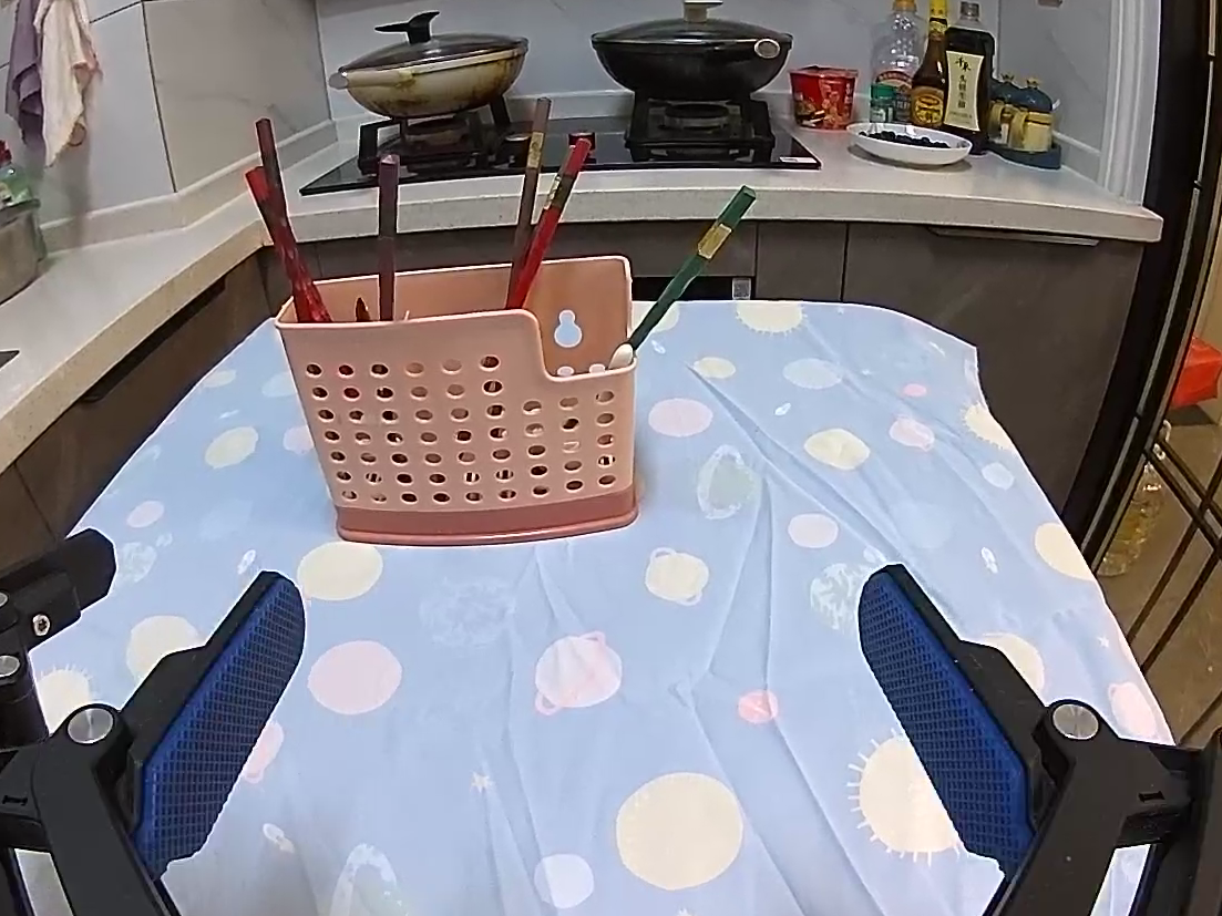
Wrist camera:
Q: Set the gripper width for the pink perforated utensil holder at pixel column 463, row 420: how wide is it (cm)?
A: 18.0 cm
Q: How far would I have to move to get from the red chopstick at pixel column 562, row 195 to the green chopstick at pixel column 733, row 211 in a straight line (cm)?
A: 9.8 cm
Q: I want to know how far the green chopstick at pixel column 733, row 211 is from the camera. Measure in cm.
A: 30.1 cm
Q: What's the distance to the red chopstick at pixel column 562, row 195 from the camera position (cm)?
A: 35.4 cm
